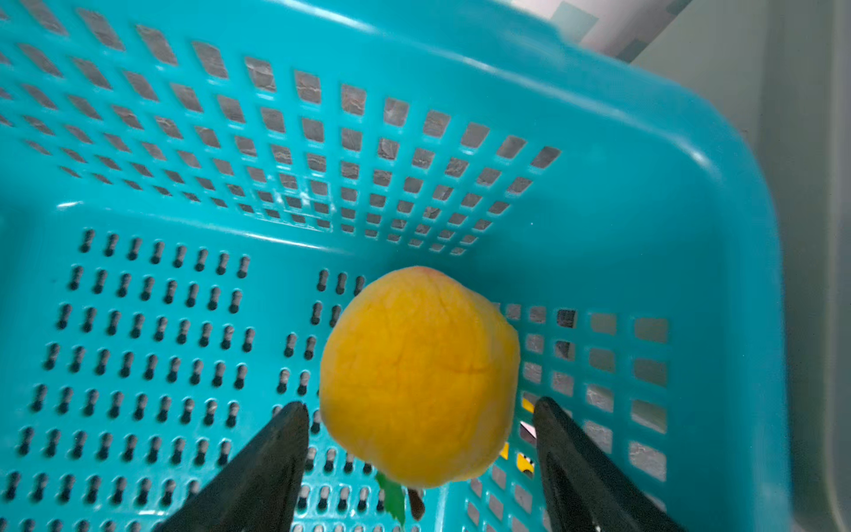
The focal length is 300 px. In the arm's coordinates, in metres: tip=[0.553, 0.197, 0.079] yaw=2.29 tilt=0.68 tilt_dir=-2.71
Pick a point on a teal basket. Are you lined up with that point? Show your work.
Teal basket: pixel (246, 154)
Where the gripper would land if it went straight down: (421, 427)
Offset right in the image ~ -0.059 m
Offset up in the image ~ 0.083 m
Image right, in the arm's axes = (cos(yaw), sin(yaw)) = (cos(2.29), sin(2.29)) = (-0.659, 0.752)
Image up, in the arm's axes = (-sin(yaw), cos(yaw)) = (-0.752, -0.659)
Move = offset right * image right + offset up * image up = -0.059 * (-0.659, 0.752) + 0.083 * (-0.752, -0.659) = (-0.024, -0.099) m
Target = tip + move = (0.553, 0.197) + (-0.024, -0.099) = (0.529, 0.098) m
Length of the move = sqrt((-0.024)**2 + (-0.099)**2) = 0.102 m
Lined up (within 0.02 m)? 0.102 >= 0.02, so no
